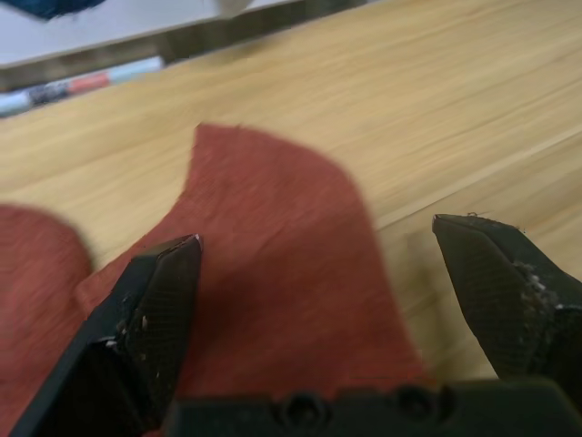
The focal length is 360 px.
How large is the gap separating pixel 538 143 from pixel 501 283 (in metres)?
0.114

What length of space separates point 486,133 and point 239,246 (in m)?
0.119

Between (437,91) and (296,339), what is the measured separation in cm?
13.3

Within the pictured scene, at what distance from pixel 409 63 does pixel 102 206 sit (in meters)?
0.154

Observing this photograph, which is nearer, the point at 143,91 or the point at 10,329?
the point at 10,329

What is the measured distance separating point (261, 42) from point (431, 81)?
0.087 metres

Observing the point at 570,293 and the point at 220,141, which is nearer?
the point at 570,293

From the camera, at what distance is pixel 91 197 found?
0.136 m

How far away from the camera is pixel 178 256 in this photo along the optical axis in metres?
0.087

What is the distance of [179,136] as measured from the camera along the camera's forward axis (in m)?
0.152

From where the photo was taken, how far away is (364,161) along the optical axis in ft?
0.474

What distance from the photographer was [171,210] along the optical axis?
5.00 inches

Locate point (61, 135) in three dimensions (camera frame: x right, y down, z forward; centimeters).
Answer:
(-9.9, -3.5, 15.3)

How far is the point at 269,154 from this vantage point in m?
0.140

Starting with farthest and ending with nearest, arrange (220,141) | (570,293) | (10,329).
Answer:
1. (220,141)
2. (10,329)
3. (570,293)

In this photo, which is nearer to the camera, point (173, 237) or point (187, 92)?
point (173, 237)

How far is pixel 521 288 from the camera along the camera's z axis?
0.067 m

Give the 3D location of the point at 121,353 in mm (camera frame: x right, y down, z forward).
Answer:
(-29, 24, 61)

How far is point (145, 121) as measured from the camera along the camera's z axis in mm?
158

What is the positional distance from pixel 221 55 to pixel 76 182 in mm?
91

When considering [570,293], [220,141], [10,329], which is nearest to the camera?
[570,293]

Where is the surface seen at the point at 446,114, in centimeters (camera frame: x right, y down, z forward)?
(7.0, -4.6, 16.0)

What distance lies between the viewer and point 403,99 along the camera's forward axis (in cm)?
16.4
